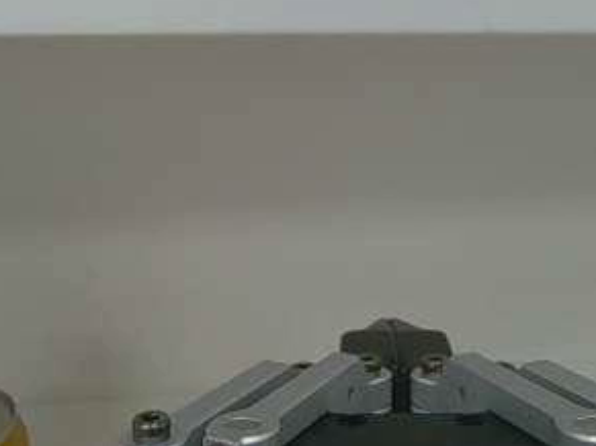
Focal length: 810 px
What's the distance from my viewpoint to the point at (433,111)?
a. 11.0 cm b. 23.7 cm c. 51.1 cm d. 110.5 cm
c
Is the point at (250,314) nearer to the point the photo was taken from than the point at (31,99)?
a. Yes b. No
b
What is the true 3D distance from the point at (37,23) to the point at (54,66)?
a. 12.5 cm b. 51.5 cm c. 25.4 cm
c
